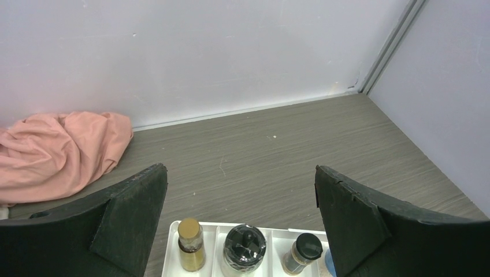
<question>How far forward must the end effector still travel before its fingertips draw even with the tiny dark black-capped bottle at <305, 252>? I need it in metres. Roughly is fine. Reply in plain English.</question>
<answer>Ignoring sideways offset, the tiny dark black-capped bottle at <305, 252> is ahead of the fingertips along the approach axis by 0.03 metres.</answer>
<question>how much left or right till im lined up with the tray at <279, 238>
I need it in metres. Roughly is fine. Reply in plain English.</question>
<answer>Seen from the wrist camera, the tray at <279, 238> is offset from the fingertips by 0.07 metres right.</answer>
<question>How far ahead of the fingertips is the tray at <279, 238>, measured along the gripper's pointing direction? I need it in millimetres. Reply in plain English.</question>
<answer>The axial distance from the jaws to the tray at <279, 238> is 83 millimetres.</answer>
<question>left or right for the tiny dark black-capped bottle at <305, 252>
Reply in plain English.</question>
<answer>The side of the gripper that the tiny dark black-capped bottle at <305, 252> is on is the right.</answer>
